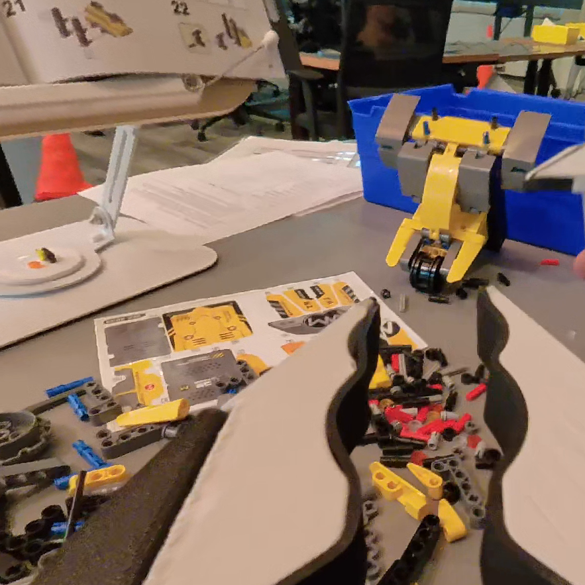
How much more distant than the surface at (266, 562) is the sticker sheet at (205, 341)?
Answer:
309 mm.
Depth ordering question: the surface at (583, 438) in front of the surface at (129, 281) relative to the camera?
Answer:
Yes.
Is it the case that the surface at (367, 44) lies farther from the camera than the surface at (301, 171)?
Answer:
Yes.
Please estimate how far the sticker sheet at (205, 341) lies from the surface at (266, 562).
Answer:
313 mm.
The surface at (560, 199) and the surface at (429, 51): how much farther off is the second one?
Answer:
1749 mm.
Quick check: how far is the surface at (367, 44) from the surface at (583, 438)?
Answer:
2223 mm.
